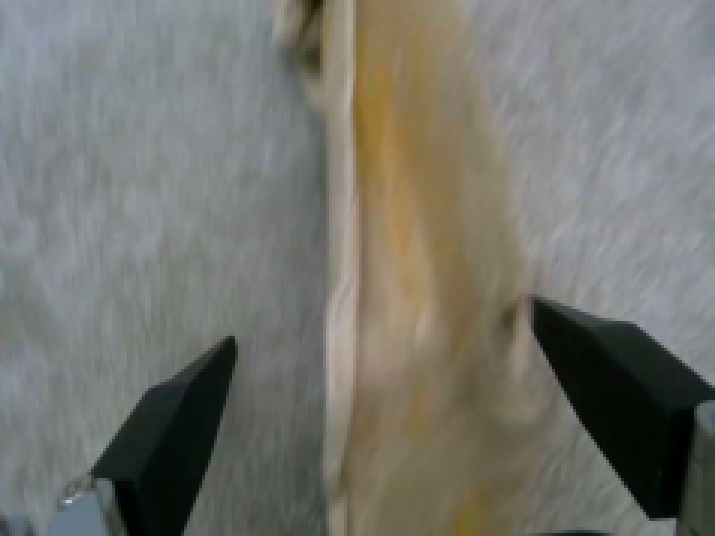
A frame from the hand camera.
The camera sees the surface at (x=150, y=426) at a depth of 83 mm.
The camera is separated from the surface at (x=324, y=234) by 137 mm.
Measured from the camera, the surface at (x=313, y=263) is 134 mm away.
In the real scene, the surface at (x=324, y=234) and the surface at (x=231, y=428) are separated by 59 mm, point to point.
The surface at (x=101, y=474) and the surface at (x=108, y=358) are 56 mm apart.
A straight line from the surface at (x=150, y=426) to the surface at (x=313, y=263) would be 66 mm long.
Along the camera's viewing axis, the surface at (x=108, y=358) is 120 mm out.
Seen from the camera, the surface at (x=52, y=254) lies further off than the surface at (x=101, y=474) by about 53 mm.
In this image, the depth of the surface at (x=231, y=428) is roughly 118 mm.
